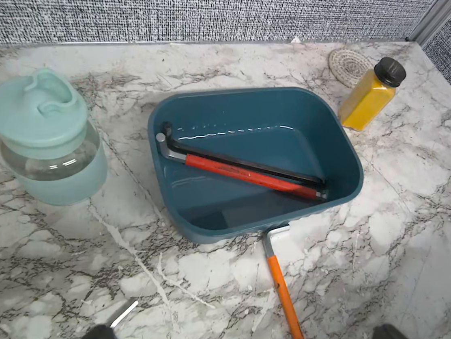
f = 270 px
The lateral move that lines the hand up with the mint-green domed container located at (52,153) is 149 mm to the left.
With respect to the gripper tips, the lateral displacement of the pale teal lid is 154 mm to the left.
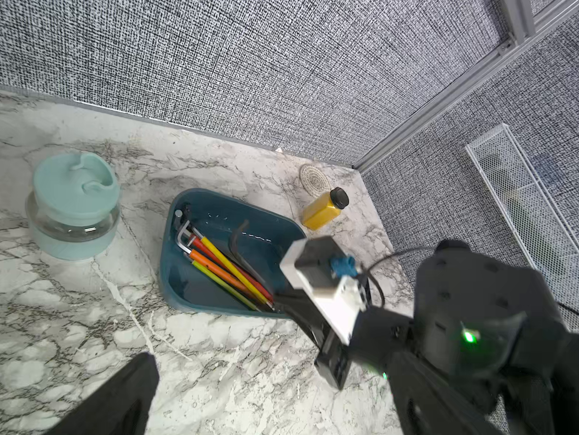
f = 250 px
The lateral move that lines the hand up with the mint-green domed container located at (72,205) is 177 mm to the left.
